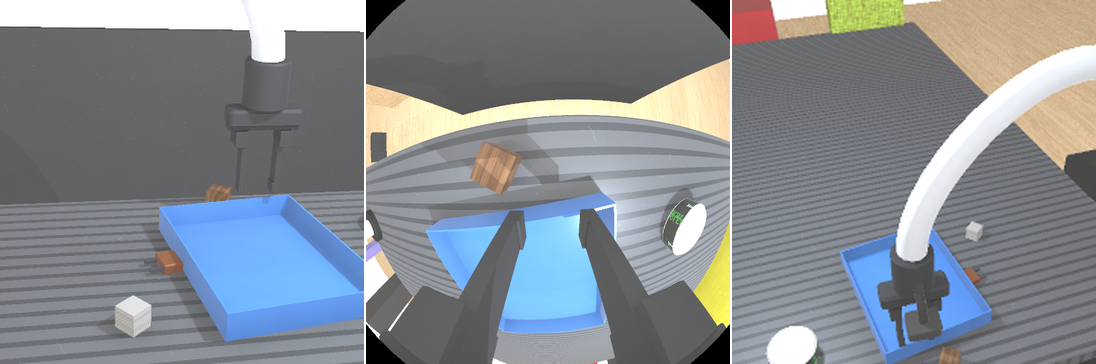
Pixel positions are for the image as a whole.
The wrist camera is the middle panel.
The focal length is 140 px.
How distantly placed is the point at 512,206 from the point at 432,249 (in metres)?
0.178

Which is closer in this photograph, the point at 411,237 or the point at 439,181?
the point at 439,181

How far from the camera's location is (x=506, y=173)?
109 mm

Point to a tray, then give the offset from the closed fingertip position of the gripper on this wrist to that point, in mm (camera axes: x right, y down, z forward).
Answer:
(542, 267), offset (-10, 80, 61)

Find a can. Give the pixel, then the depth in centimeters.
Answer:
[684,226], 11.9 centimeters

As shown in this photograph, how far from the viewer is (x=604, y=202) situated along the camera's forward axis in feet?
0.390

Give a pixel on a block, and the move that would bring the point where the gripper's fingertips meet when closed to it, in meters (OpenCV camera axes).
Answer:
[495, 167], offset (-0.045, -0.042, 0.007)

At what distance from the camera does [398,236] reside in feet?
0.547

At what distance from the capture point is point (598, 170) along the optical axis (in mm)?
141

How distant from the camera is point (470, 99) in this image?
57.5cm

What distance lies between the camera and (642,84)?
462mm

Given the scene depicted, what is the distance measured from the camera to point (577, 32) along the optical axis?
0.714ft

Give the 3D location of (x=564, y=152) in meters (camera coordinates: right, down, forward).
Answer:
(0.016, -0.029, 0.137)

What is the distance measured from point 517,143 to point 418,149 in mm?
146

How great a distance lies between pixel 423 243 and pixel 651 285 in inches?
17.44

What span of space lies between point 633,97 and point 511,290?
984 mm

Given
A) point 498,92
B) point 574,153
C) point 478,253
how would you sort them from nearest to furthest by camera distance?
1. point 574,153
2. point 478,253
3. point 498,92

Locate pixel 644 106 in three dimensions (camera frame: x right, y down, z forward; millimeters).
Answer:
(676, -526, 750)

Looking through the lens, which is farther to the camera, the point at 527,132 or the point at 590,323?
the point at 590,323

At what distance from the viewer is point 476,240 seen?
155 millimetres
